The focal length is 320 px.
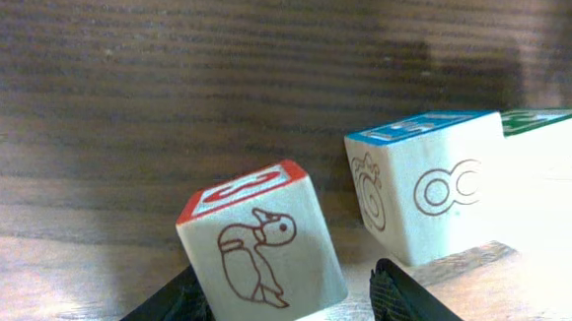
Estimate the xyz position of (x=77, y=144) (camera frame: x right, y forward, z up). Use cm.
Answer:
(-5.7, 8.8, 0.4)

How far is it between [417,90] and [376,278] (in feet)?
0.193

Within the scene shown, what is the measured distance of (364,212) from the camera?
3.85 inches

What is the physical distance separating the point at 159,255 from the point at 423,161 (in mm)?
78

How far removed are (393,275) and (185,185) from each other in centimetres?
6.2

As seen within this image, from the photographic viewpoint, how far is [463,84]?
0.102m

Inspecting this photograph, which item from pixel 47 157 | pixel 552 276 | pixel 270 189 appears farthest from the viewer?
pixel 552 276

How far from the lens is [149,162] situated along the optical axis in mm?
91

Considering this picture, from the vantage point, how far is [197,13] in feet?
0.287

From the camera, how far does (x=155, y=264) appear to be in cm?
9.6

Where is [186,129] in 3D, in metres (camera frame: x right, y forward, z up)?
(-0.028, 0.091, 0.009)

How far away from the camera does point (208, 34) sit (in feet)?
0.291

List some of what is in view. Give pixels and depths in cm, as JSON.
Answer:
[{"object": "blue-topped block", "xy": [425, 186], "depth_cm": 7.2}, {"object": "green-topped block", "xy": [558, 172], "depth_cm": 7.8}, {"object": "red-topped block", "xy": [263, 244], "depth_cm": 6.8}]

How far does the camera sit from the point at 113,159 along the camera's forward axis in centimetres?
9.0

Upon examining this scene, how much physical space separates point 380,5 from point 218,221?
77mm

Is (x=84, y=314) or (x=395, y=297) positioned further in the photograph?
(x=84, y=314)

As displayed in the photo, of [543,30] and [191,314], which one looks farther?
[543,30]

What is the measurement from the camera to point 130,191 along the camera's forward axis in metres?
0.092
